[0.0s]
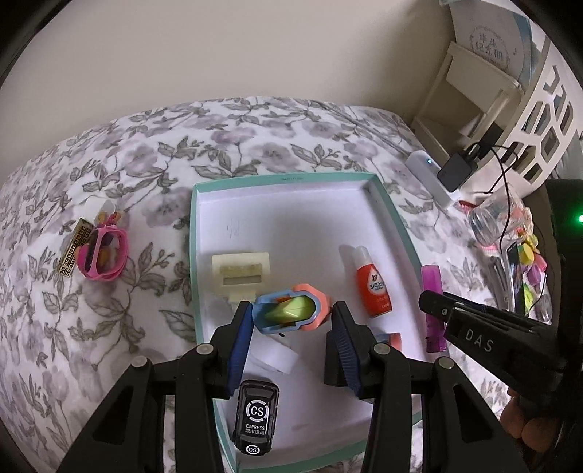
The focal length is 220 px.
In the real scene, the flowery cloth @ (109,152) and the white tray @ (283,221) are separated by 35.0 cm, point to point.
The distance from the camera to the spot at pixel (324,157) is 31.6 cm.
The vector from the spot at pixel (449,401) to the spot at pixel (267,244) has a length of 21.0 cm.
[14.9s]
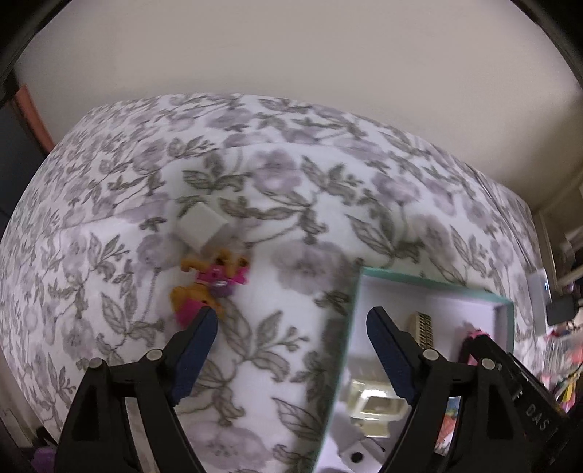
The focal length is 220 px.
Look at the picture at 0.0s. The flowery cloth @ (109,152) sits 27.6 cm from the camera.
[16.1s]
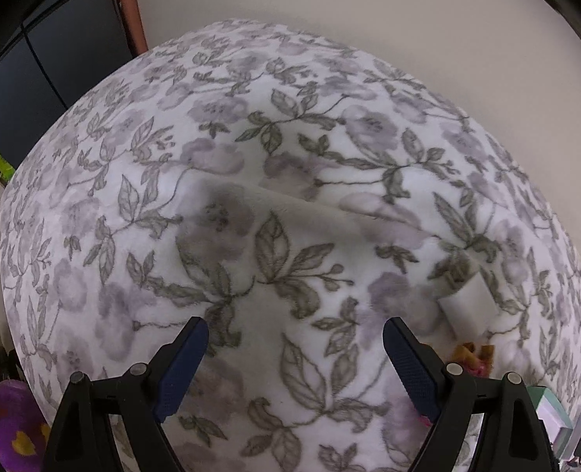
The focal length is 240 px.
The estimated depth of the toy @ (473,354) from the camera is 11.8 cm.
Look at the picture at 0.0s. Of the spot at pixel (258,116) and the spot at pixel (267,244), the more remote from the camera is the spot at pixel (258,116).
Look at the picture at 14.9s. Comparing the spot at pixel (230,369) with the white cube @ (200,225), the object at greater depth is the white cube @ (200,225).
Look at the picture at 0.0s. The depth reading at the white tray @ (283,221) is 24.9 cm.
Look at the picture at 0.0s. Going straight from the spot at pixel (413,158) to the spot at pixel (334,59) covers 27.4 cm.
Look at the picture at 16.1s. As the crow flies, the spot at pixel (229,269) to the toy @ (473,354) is 18.9 cm.
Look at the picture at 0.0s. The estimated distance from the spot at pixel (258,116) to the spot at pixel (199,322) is 35.4 cm.
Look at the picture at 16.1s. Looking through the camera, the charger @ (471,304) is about 13.4 cm away.
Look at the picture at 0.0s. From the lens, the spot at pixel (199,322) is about 17.0 cm away.
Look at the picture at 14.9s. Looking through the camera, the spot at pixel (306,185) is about 24.9 cm away.
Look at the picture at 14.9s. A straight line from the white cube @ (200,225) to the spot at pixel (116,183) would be 19.8 cm long.
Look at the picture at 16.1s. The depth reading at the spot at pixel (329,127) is 22.3 cm.
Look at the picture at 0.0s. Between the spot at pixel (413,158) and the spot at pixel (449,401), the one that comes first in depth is the spot at pixel (449,401).
